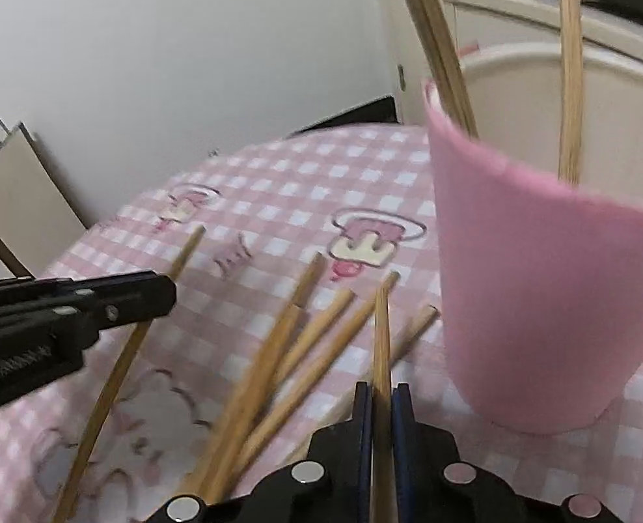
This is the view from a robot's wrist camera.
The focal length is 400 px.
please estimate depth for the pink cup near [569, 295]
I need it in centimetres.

7 cm.

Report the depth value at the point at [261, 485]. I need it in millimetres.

73 mm.

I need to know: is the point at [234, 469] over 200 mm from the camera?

No.

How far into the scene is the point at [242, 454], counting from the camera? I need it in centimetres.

14 cm.

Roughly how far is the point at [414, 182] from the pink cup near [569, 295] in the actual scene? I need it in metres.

0.18 m.

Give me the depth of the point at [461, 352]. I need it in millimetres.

121 mm.

